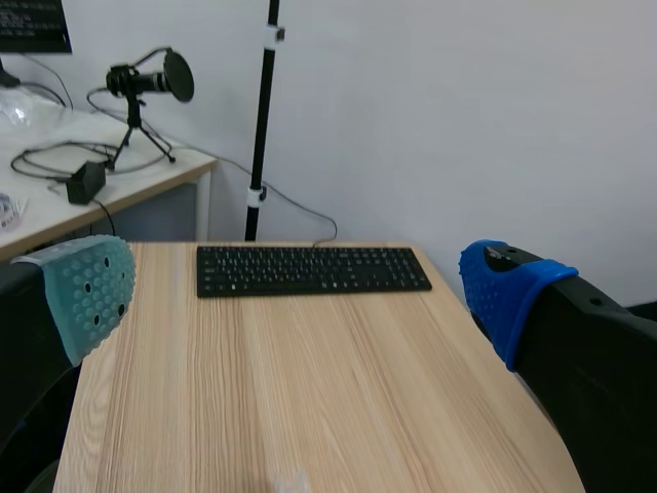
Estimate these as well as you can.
Range to the small tripod at pixel (x=136, y=103), in cm? Digits only.
83.3
Need the black keyboard at pixel (x=229, y=271)'s length. In cm, please. Digits only.
40.5
